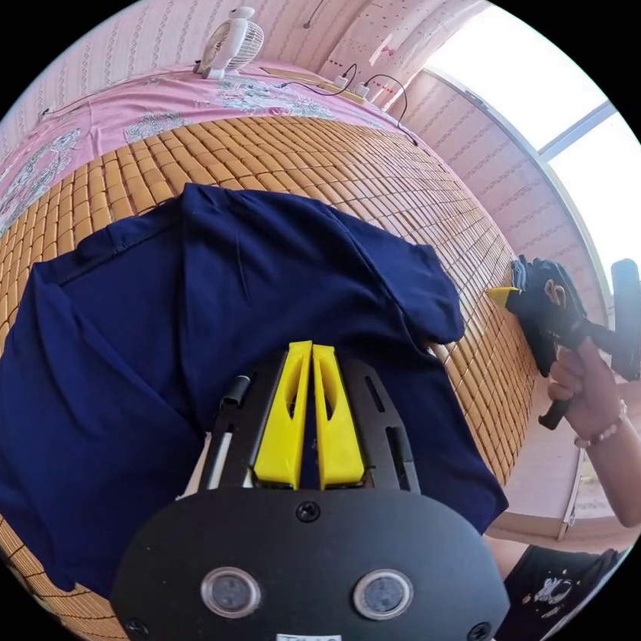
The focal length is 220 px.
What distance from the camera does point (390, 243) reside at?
239 mm

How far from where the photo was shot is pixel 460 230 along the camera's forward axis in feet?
1.210

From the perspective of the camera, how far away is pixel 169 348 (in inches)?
4.68

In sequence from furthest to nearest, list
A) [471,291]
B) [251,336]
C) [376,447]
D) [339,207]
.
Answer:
1. [471,291]
2. [339,207]
3. [251,336]
4. [376,447]

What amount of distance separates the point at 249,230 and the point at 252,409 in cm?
14.7

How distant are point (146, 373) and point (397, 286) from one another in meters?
0.218

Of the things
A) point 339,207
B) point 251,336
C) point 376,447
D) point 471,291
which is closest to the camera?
point 376,447

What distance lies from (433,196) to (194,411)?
0.516 m

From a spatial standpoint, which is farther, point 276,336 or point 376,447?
point 276,336

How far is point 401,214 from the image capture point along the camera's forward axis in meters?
0.288

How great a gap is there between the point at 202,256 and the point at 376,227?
0.186 metres

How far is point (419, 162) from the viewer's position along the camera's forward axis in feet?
1.492

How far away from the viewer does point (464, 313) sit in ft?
0.857

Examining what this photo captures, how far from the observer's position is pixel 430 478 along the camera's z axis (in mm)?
151

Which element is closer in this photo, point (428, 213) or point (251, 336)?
point (251, 336)

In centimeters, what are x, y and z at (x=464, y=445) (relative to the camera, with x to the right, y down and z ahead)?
(15.8, 13.0, 17.9)

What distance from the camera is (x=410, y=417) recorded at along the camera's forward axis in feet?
0.542

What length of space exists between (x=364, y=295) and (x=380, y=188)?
22.4 cm

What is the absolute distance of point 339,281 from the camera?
0.179m

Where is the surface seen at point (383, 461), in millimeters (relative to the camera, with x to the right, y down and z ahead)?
(21, 45, 59)

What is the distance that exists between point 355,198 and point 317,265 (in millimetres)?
143

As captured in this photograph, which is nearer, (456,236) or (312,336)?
(312,336)

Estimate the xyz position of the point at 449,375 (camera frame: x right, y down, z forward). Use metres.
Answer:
(0.144, 0.058, 0.211)
